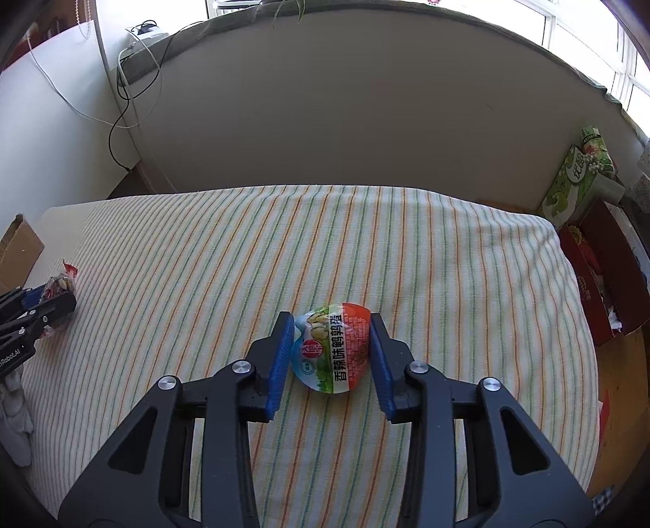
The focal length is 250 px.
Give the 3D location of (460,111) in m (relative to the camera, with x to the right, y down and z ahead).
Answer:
(0.261, -0.284, 0.378)

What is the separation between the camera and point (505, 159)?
43.4 centimetres

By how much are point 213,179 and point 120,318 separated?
20.28 inches

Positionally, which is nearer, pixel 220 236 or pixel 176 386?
pixel 176 386

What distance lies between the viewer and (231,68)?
0.359m

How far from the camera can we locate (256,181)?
57.0 cm

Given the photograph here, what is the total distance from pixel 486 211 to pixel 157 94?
649mm

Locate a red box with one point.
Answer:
[601,276]

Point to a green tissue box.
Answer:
(577, 179)

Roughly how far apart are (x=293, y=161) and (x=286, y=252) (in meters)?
0.422

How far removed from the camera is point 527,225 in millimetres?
150

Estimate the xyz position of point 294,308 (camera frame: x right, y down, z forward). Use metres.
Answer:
(-0.017, 0.028, 0.134)

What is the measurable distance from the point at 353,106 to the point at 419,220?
0.361 meters

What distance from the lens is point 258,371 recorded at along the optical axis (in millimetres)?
76

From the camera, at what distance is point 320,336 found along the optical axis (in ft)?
0.344

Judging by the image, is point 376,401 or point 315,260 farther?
point 315,260

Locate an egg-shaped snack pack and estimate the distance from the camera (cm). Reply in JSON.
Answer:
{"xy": [331, 353], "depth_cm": 10.2}

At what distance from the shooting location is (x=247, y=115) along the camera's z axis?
1.437 ft

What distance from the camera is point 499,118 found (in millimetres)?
364

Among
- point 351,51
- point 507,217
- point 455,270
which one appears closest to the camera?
point 455,270
